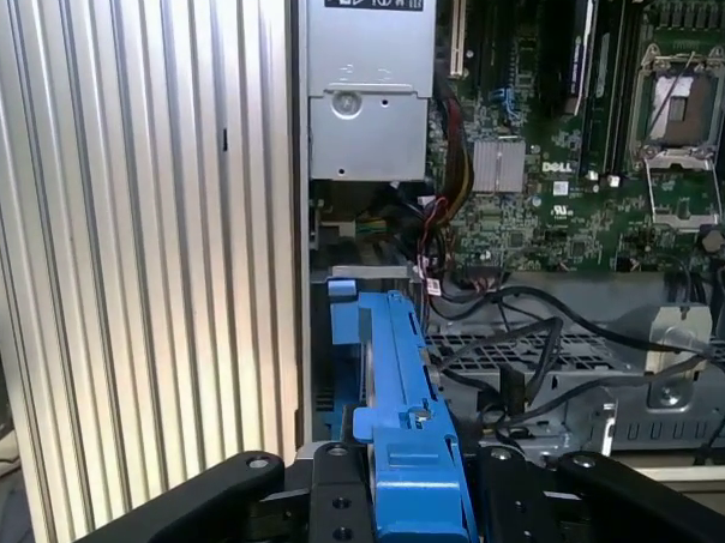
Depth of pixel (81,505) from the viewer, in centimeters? 50.3cm
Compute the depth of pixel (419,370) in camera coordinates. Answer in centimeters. 14.9cm
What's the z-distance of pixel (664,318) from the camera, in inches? 14.4in
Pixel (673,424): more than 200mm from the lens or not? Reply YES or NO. YES
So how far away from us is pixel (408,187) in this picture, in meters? 0.395m
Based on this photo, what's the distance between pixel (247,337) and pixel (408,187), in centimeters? 21.8cm
